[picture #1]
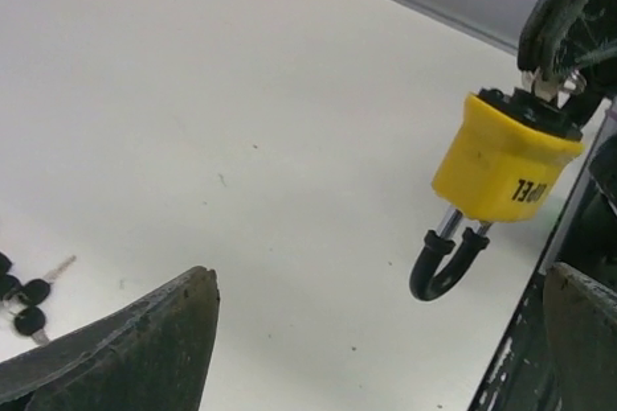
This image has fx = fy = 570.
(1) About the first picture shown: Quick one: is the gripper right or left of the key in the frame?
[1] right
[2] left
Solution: [1] right
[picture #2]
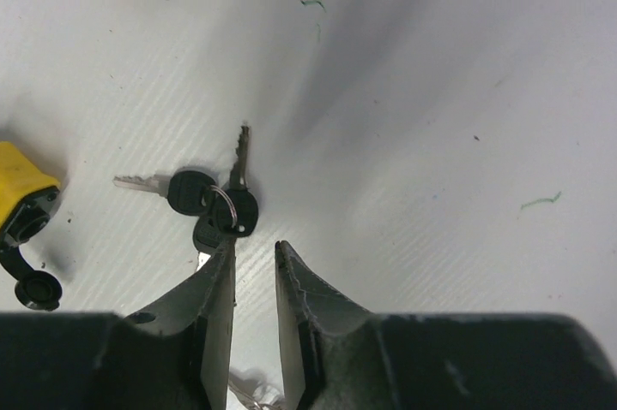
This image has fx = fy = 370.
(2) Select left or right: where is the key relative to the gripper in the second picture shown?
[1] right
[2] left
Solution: [2] left
